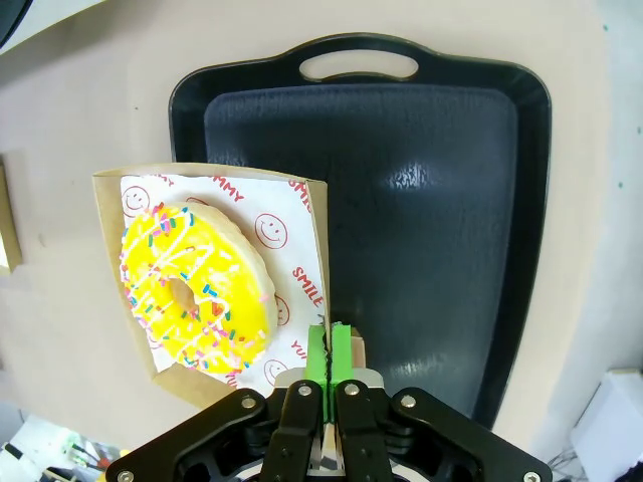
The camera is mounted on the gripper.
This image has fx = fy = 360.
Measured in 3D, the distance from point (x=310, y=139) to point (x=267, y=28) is 3.8 inches.
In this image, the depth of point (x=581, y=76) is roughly 8.9 inches.
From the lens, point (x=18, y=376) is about 17.7 inches away.
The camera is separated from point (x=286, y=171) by 11.0 inches.
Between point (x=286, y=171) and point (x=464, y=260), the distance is 6.4 inches.
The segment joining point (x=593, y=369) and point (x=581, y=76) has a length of 66.3 inches.
